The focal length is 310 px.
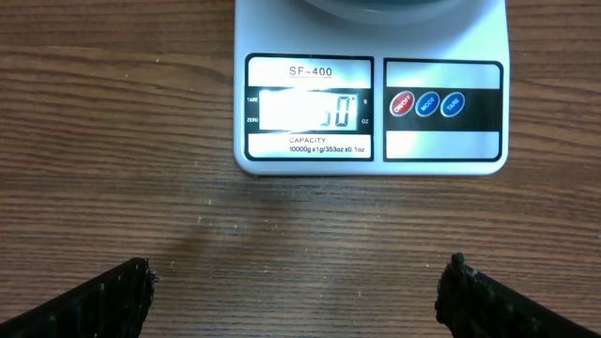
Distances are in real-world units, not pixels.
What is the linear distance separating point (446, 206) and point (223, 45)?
162 millimetres

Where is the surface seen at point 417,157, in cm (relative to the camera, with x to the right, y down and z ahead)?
(6.3, -0.7, 16.5)

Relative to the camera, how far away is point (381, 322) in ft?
0.55

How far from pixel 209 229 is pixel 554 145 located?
21.5 cm

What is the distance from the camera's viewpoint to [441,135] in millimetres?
166

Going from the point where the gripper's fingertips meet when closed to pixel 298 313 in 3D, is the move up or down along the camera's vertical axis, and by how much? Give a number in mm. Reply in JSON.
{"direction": "down", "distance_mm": 45}

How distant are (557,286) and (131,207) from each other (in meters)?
0.25

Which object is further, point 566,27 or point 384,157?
point 566,27

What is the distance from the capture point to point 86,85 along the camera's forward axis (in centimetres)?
17.1

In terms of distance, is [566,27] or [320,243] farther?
[566,27]

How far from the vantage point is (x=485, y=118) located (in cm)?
16.7

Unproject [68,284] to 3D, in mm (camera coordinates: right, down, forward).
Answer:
(-123, 60, 159)

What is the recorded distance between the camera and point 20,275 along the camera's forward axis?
0.516ft

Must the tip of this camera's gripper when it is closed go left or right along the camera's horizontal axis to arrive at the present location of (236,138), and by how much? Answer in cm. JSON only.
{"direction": "left", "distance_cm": 3.3}

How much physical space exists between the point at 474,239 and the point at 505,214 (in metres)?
0.03

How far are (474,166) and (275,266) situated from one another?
12.3cm

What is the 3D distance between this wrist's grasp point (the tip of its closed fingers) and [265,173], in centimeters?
7.5

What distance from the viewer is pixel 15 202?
0.528 ft

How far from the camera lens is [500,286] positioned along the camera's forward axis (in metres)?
0.08

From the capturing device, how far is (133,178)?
6.58 inches

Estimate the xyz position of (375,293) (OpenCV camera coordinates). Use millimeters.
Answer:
(41, 69, 170)

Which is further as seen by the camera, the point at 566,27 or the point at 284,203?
the point at 566,27

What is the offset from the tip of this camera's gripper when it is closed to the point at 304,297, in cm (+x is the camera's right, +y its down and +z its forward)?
(0.3, 3.6, 7.2)

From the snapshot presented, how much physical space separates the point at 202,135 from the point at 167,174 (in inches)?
1.12

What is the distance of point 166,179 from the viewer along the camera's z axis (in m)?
0.17
